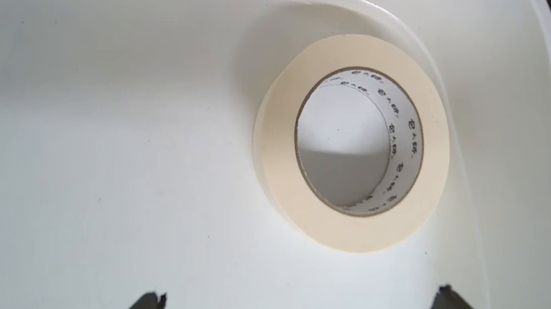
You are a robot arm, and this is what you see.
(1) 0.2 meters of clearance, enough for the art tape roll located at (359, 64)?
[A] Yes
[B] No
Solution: A
